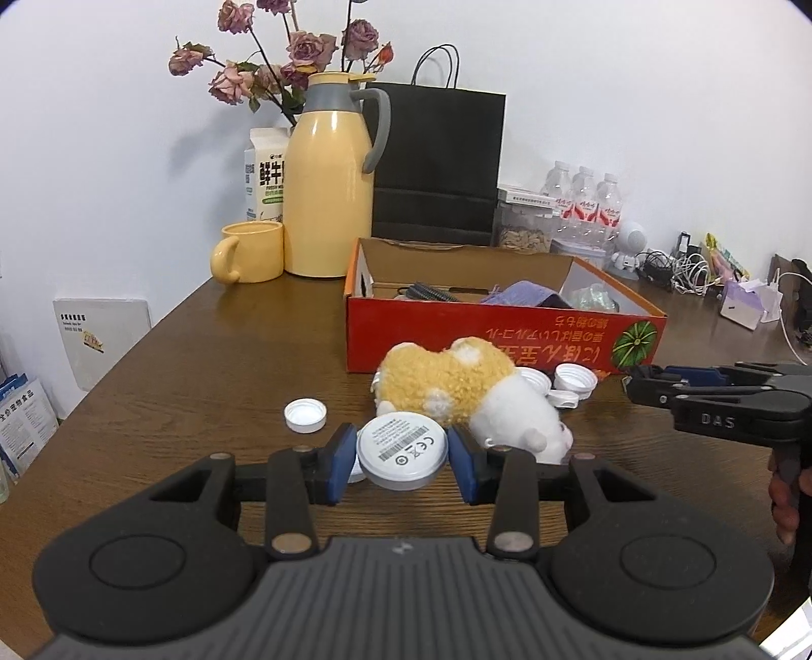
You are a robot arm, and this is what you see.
A caption banner slides in from one edge of the photo. From which edge, top or bottom, must it come to cover the yellow jug before the lone cap seen at column 304, row 416? -> top
If a robot planned a grasp for the yellow jug assuming it was the size of the lone cap seen at column 304, row 416, would it underestimate or overestimate the object's width? -> underestimate
If an object at the centre and the yellow mug were listed from right to left, would the yellow mug be listed after or before the centre object? -> after
